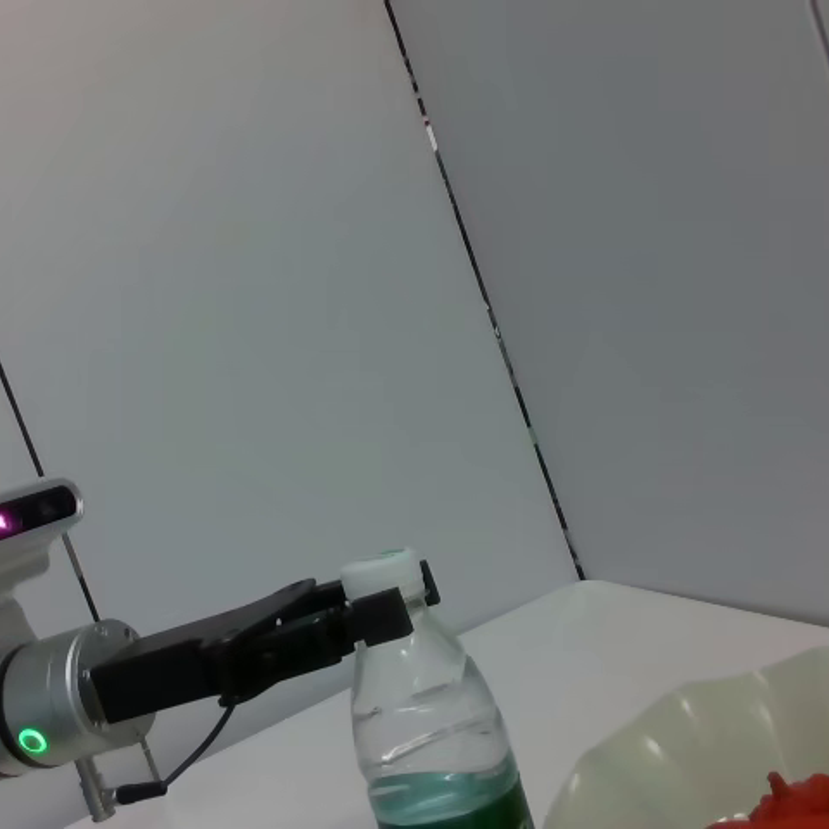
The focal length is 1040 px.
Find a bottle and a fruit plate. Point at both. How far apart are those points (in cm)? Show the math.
Bottle: pixel (432, 743), depth ≈ 38.9 cm
Fruit plate: pixel (689, 767), depth ≈ 49.8 cm
Offset in the image plane ≈ 13.8 cm
Depth offset = 49.8 - 38.9 = 10.9 cm
Straight-line distance = √(offset in the image plane² + depth offset²) = √(13.8² + 10.9²) = 17.6 cm
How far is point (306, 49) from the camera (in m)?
0.892
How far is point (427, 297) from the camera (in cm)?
91.5
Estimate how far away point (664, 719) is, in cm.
51.5
